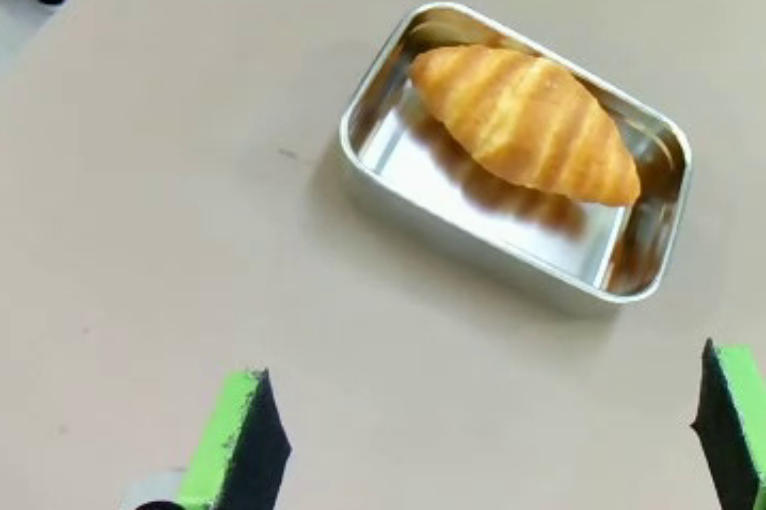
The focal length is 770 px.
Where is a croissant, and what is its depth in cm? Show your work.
Location: (511, 105)
Opposite edges: (419, 91), (626, 147)
Apparent span = sqrt((626 - 419)^2 + (147 - 91)^2) = 214 px
True span: about 12.3 cm
Depth = focal length * true span / apparent span = 770 * 12.3 / 214 = 44.3 cm
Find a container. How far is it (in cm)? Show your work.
Location: (607, 235)
Opposite edges: (363, 79), (673, 244)
Apparent span = sqrt((673 - 363)^2 + (244 - 79)^2) = 351 px
True span: about 19.4 cm
Depth = focal length * true span / apparent span = 770 * 19.4 / 351 = 42.6 cm
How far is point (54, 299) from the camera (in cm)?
34.2
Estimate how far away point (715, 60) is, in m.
0.567
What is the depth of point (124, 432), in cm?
32.5
